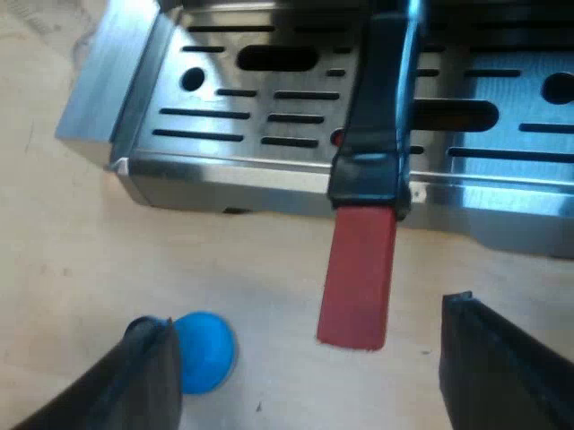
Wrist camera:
(1) Is the glossy black plastic handle @ 378,107 set back farther from the camera than the shiny metal tray @ 224,176? (Y/N)
Solution: N
(2) Quick one: depth of the point at 531,259?
Solution: 30.9 cm
(3) How far does the point at 178,201 lie from the point of view of this shot?
Solution: 36.9 cm
(4) Which lies at a shorter distance from the camera: the point at 392,90 or the point at 506,67?
Solution: the point at 392,90
(5) Estimate the distance from the camera to the point at 323,262.
Solution: 34.9 cm
(6) Estimate the real-world distance between the point at 439,252 and the shiny metal tray @ 224,176.
Solution: 13.6 cm
